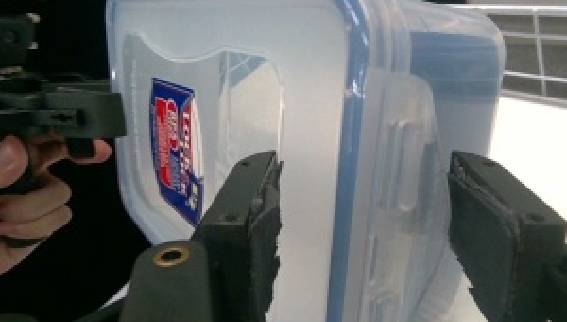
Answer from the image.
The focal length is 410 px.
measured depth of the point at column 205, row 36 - 0.170m
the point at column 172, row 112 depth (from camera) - 0.210m
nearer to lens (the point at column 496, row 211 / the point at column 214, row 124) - the point at column 496, row 211
